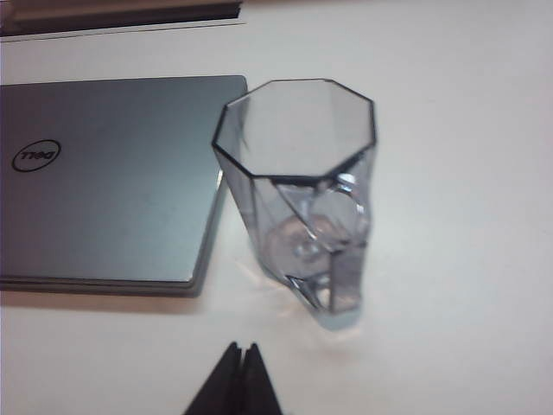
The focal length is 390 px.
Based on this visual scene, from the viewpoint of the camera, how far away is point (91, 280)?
0.242 metres

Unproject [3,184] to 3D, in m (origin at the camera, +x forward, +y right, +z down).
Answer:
(0.307, -0.217, -0.017)

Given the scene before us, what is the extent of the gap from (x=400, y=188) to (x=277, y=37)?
0.275 m

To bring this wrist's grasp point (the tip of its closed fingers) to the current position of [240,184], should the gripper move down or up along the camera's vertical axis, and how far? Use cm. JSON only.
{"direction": "up", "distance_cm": 4.7}

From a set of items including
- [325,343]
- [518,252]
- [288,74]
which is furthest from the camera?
[288,74]

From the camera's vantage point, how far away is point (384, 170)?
0.997ft

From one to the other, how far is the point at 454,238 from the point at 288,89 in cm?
14.3

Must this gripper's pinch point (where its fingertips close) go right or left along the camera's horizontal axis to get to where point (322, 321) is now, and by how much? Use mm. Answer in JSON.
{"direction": "right", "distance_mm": 33}

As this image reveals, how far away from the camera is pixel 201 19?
1.727 feet

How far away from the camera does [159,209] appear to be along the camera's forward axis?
0.273 meters

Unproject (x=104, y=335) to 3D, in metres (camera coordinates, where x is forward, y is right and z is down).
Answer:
(0.236, -0.106, 0.077)

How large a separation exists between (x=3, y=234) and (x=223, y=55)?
29.1 cm

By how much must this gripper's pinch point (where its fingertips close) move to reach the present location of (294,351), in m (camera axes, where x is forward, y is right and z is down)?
(0.122, 0.016, 0.043)

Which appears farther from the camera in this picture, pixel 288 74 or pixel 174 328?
pixel 288 74

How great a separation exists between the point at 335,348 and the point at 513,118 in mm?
250

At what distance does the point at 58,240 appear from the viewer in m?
0.263

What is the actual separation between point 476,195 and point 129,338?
0.809 ft

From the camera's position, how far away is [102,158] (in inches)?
12.46

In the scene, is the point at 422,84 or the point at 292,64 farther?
the point at 292,64

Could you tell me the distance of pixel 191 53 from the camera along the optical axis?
1.526ft

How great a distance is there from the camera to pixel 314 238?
0.565ft

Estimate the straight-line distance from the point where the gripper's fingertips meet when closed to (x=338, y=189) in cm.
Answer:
8.7

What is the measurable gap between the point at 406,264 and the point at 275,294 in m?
0.084

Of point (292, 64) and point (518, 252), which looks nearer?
point (518, 252)

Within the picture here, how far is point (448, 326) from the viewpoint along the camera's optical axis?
218 mm

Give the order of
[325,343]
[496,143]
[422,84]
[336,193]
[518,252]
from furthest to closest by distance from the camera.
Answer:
1. [422,84]
2. [496,143]
3. [518,252]
4. [325,343]
5. [336,193]

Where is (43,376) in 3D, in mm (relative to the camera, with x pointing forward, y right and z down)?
(223, -135, 96)
